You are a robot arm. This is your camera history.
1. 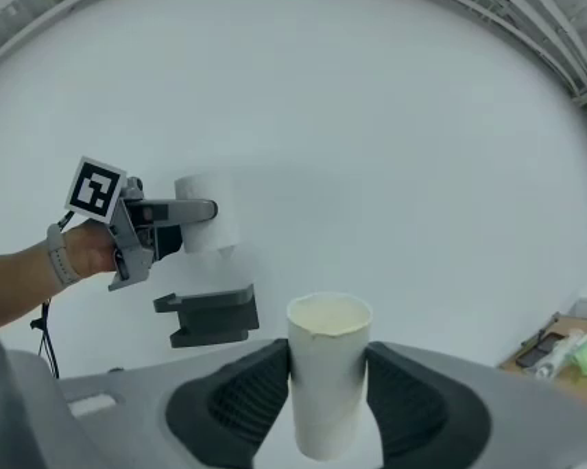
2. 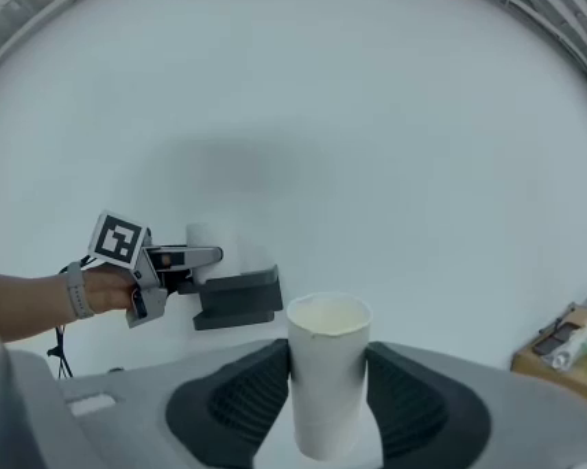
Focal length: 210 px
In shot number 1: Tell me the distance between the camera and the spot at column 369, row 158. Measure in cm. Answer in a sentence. The camera sees the spot at column 369, row 158 at a depth of 46.5 centimetres.
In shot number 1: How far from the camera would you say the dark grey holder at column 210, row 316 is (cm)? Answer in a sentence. In camera coordinates, the dark grey holder at column 210, row 316 has a depth of 41.0 centimetres.
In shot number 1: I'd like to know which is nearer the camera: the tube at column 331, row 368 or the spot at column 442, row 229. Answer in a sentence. Between the tube at column 331, row 368 and the spot at column 442, row 229, the one closer to the camera is the tube at column 331, row 368.
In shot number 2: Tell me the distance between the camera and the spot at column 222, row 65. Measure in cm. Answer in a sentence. The distance from the camera to the spot at column 222, row 65 comes out to 42.0 centimetres.
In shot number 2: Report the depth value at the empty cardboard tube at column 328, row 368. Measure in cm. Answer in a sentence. The z-distance from the camera to the empty cardboard tube at column 328, row 368 is 9.5 centimetres.
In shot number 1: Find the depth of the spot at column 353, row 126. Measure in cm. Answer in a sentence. The range from the camera to the spot at column 353, row 126 is 46.8 centimetres.
